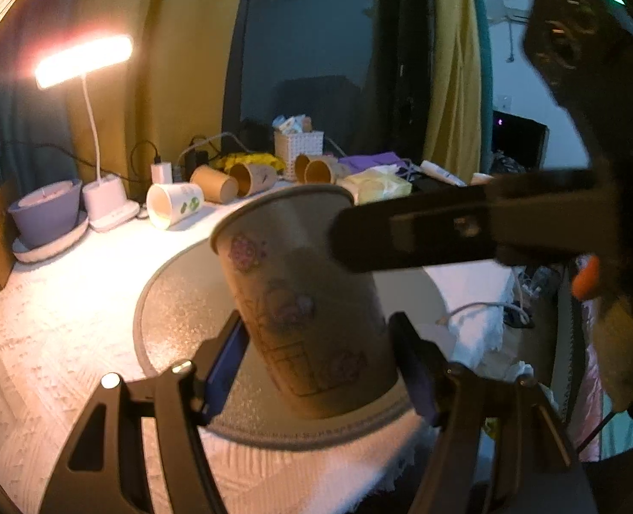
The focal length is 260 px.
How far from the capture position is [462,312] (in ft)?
0.774

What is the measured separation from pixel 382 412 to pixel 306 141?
580mm

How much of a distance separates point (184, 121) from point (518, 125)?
6.241 ft

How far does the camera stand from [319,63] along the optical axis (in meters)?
0.766

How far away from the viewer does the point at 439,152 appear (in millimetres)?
1042

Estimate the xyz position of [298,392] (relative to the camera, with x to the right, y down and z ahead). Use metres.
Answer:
(-0.007, 0.052, 0.090)

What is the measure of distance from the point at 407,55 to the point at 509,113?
3.848 feet

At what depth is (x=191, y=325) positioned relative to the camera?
8.00 inches

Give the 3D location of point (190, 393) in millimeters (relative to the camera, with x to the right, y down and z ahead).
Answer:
(-39, 43, 66)

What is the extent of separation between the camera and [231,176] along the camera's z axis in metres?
0.459

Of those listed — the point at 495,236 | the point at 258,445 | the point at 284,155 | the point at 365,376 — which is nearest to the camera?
the point at 495,236

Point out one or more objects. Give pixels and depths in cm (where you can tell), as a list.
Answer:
- printed paper cup (306, 299): 8.8 cm
- desk lamp (84, 60)

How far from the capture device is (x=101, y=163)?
351 millimetres

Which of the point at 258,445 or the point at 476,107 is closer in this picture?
the point at 258,445

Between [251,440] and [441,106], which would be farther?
[441,106]

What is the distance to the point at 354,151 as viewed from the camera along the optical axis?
120.7 centimetres

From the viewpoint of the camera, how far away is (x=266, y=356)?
9.5cm

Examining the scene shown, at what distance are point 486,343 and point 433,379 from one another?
211mm
